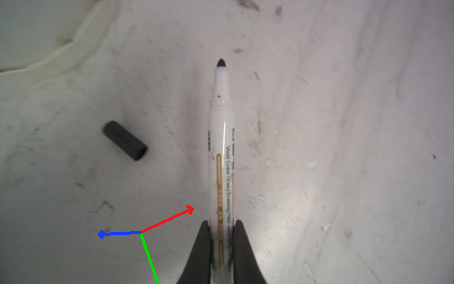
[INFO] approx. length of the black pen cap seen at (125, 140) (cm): 3.6
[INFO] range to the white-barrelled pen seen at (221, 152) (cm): 7.7
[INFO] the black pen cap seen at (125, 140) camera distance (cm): 12.2
